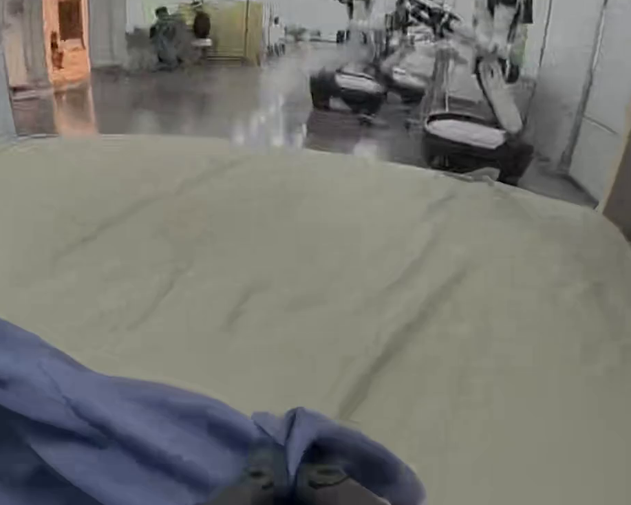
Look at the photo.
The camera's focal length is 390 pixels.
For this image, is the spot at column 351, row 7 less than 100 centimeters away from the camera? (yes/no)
No
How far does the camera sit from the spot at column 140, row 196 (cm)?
Approximately 68.8 centimeters
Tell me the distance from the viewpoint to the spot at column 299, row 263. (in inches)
Approximately 21.2 inches
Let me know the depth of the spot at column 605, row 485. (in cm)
Approximately 26.4 centimeters
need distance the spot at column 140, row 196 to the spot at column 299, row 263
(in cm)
Approximately 36.5 centimeters
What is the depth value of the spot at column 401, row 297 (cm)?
Approximately 49.4 centimeters
